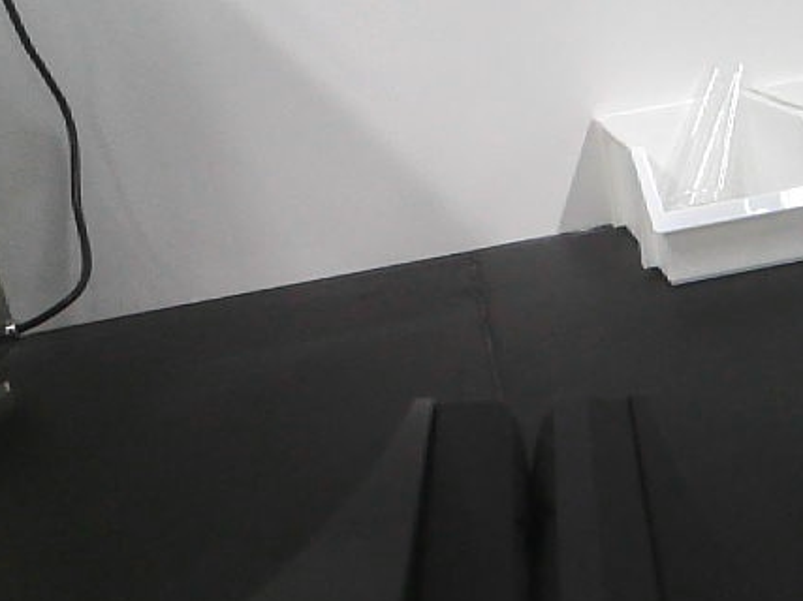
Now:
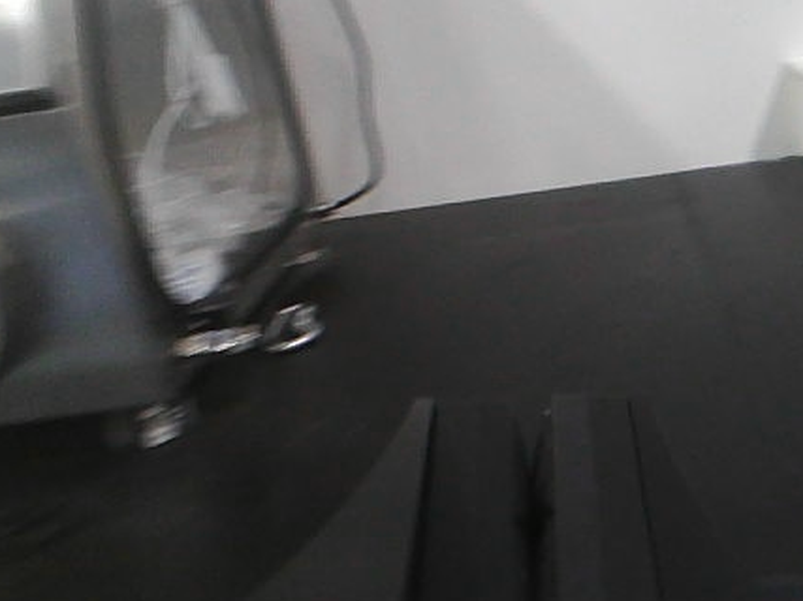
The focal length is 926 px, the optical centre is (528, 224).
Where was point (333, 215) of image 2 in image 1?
[38, 329]
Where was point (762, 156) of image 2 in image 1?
[574, 227]
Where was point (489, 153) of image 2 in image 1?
[244, 238]
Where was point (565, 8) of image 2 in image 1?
[326, 62]
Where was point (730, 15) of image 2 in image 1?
[523, 68]
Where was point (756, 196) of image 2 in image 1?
[561, 284]
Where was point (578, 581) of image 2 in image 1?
on the gripper
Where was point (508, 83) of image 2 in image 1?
[262, 153]
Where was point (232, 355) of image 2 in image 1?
out of view
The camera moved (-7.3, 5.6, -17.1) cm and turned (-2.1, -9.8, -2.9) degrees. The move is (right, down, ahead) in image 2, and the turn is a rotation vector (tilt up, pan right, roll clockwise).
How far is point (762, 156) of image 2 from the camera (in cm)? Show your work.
Match in image 1: (574, 227)
Lens distortion: small
Without the rotation = (574, 227) rotated by (2.1, 9.8, 2.9) degrees = (736, 199)
Shift in y = 199 - 156 = 43 px
Pixels from centre = 199 - 224 = -25 px
Depth = (focal length · move down - pixels from centre · move ahead) / shift = (926 · 5.6 - (-25) · (-17.1)) / 43 = (5185.6 - 427.5) / 43 = 4758.1 / 43 = 110.7 cm
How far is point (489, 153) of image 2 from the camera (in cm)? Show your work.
Match in image 1: (244, 238)
Lens distortion: small
Without the rotation = (244, 238) rotated by (2.1, 9.8, 2.9) degrees = (411, 194)
Shift in x = 411 - 489 = -78 px
Pixels from centre = 411 - 528 = -117 px
Depth = (focal length · move right - pixels from centre · move ahead) / shift = (926 · (-7.3) - (-117) · (-17.1)) / (-78) = (-6759.8 - 2000.7) / (-78) = -8760.5 / (-78) = 112.3 cm
